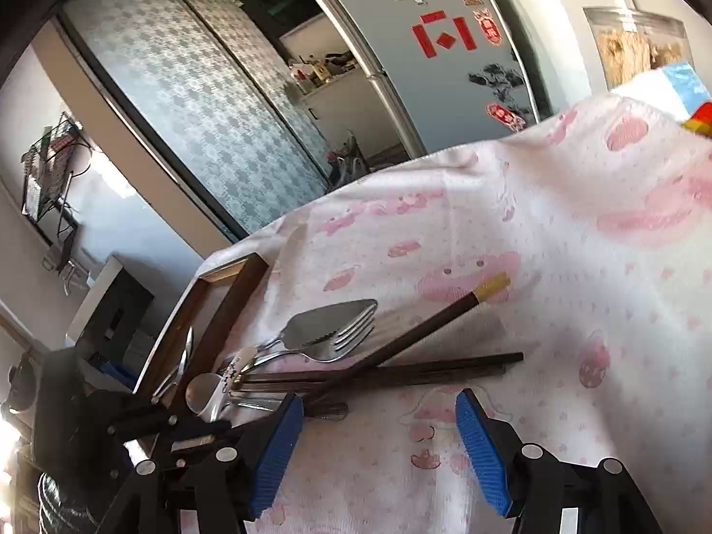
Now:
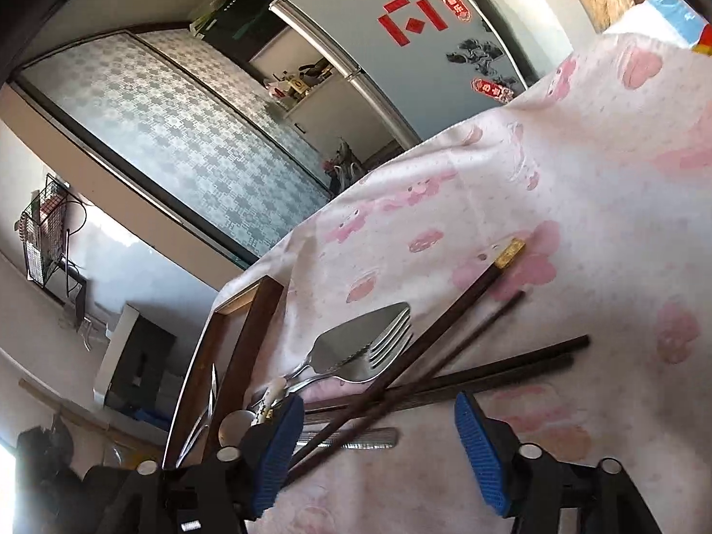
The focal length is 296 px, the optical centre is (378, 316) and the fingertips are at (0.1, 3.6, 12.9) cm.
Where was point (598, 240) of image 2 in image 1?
[549, 275]
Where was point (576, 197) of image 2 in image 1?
[538, 235]
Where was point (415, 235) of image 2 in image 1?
[396, 242]
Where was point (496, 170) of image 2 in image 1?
[481, 197]
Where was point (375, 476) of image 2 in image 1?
[322, 444]
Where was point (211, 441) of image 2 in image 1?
[178, 397]
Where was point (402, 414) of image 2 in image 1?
[353, 393]
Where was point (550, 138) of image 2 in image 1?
[530, 180]
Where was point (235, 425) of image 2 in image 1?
[203, 386]
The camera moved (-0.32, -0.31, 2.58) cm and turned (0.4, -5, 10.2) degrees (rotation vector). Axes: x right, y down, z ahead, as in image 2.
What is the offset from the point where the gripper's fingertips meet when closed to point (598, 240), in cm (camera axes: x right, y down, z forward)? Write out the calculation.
Same point in image 1: (549, 275)
Lens distortion: too large to triangulate
Estimated depth: about 11.2 cm
Right of the camera: about 10.8 cm
Down from the camera: about -3.8 cm
Offset = (right, down, depth) - fingertips = (10.8, -3.8, 11.2) - (0.1, 3.6, 12.9) = (10.7, -7.4, -1.7) cm
If I closed now, would that point be between the fingertips? no
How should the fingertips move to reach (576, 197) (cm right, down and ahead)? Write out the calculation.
Same point in image 1: (538, 235)
Lens distortion: too large to triangulate
Estimated depth: about 11.3 cm
Right of the camera: about 9.7 cm
Down from the camera: about -5.9 cm
Offset = (right, down, depth) - fingertips = (9.7, -5.9, 11.3) - (0.1, 3.6, 12.9) = (9.6, -9.5, -1.6) cm
If I closed now, would that point be between the fingertips? no
